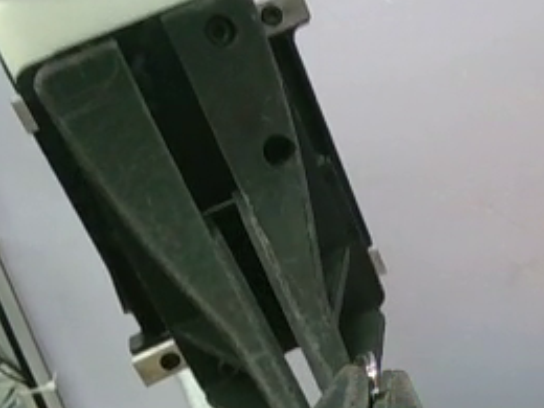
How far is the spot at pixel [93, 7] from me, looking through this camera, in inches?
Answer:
Its depth is about 8.4 in.
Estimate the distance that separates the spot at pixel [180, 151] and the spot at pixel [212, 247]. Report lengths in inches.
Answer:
That's roughly 1.2 in.
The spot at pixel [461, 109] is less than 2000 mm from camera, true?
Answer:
yes
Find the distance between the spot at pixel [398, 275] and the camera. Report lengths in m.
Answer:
I'd estimate 0.842 m.
